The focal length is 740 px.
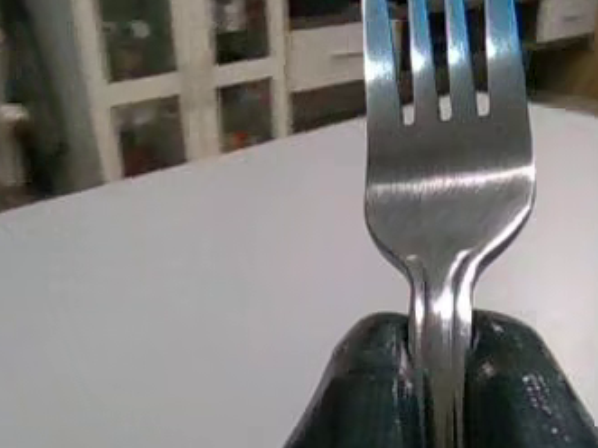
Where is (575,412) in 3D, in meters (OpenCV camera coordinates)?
(0.027, 0.019, 0.068)

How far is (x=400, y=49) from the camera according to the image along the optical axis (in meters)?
0.14

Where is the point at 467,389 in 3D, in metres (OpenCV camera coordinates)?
(0.018, 0.018, 0.077)

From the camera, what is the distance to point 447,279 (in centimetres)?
10.1

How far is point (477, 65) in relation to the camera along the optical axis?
5.49 inches

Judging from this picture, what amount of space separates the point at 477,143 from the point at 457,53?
2.3 centimetres

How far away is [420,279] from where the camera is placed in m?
0.10

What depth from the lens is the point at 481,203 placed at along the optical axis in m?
0.11

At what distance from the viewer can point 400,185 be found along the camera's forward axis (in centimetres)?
11.6

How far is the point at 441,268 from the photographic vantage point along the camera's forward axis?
4.06 inches

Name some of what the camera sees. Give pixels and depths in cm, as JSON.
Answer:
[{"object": "silver fork", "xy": [445, 136], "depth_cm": 12.0}]

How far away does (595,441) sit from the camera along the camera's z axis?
64mm

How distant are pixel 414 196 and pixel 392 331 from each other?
0.03 m
